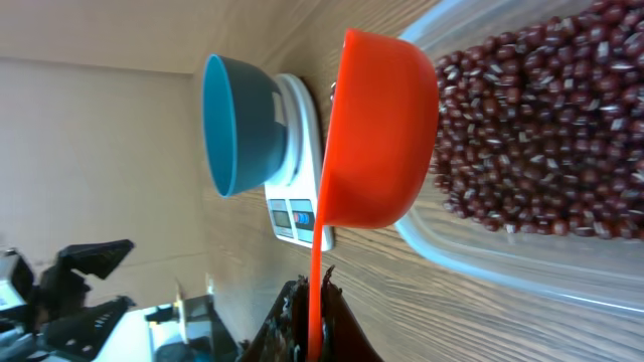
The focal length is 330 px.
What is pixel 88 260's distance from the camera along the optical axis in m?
0.424

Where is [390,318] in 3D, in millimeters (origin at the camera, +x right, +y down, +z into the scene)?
(66, 128, 299)

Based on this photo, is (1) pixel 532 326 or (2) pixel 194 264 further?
(2) pixel 194 264

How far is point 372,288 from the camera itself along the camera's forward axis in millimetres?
320

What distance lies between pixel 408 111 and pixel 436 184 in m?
0.098

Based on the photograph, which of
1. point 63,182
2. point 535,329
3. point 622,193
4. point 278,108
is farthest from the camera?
point 63,182

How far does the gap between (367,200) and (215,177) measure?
1.218ft

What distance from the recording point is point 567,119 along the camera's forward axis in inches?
5.29

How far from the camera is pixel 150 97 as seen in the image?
1.037 m

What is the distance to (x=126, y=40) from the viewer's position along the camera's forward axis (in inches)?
32.03

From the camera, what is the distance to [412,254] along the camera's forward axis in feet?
0.878

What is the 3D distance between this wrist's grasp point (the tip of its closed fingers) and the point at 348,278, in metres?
0.272

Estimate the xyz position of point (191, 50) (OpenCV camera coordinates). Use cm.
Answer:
(-35.4, -35.8, 90.2)

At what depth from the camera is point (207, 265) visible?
116.1 cm

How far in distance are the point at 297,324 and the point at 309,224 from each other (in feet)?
1.048

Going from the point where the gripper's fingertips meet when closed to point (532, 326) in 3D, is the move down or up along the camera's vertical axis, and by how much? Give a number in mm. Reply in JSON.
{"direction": "down", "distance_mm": 50}

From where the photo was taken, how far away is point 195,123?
43.23 inches

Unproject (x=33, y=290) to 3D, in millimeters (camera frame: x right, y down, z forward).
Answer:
(-330, 128, 374)

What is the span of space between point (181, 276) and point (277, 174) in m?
0.906

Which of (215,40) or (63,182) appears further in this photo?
(63,182)

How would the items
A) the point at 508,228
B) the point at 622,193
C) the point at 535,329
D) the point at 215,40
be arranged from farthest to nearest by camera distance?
the point at 215,40 > the point at 535,329 > the point at 508,228 > the point at 622,193

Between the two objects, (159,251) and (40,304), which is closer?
(40,304)

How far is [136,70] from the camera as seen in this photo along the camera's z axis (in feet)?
3.302

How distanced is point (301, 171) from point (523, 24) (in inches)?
10.69

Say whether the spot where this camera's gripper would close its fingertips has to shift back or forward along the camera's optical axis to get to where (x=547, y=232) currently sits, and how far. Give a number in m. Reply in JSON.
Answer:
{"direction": "forward", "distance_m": 0.048}

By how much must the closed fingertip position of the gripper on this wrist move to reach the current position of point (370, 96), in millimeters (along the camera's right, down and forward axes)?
(15, -59, 0)

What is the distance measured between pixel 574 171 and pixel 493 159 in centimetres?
3.2
